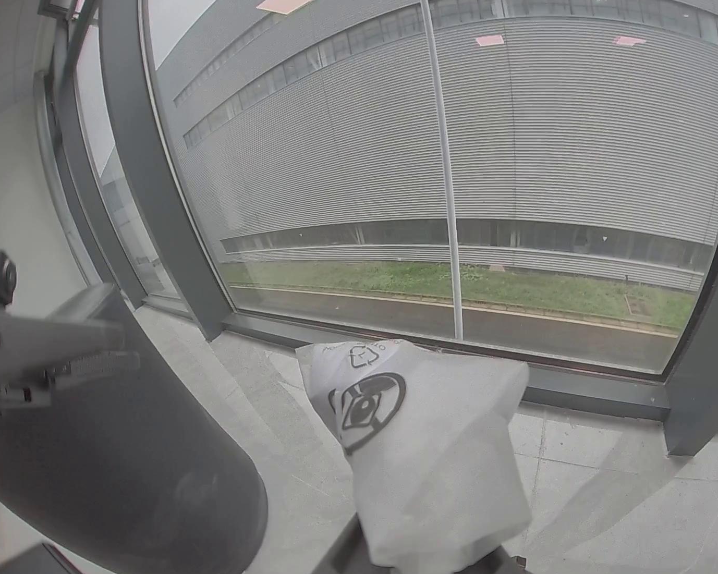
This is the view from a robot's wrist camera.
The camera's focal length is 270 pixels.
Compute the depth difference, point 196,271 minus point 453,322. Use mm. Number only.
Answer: 400
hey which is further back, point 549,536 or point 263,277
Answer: point 263,277
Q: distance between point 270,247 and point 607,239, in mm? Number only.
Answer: 815
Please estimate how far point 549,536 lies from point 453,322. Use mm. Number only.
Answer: 457
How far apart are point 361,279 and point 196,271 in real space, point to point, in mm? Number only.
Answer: 696
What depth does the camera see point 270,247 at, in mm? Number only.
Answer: 809
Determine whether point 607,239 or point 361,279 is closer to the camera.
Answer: point 607,239
